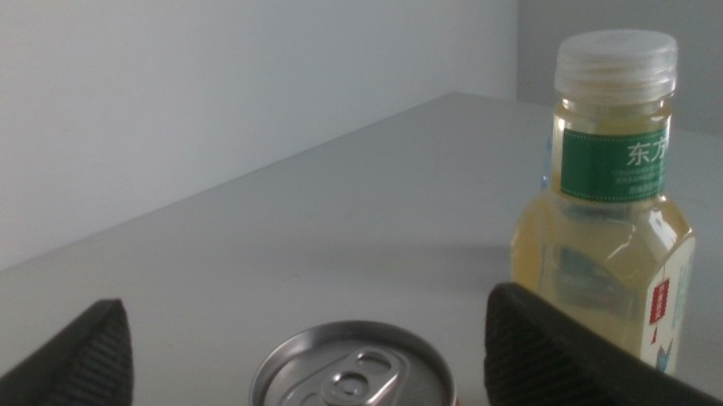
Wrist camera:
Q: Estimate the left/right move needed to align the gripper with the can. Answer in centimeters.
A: Right 1.3 centimeters
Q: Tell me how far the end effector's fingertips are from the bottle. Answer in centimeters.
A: 16.8 centimeters
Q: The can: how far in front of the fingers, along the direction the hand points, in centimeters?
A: 3.7 centimeters
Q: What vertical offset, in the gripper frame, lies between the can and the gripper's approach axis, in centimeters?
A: Down 3.7 centimeters
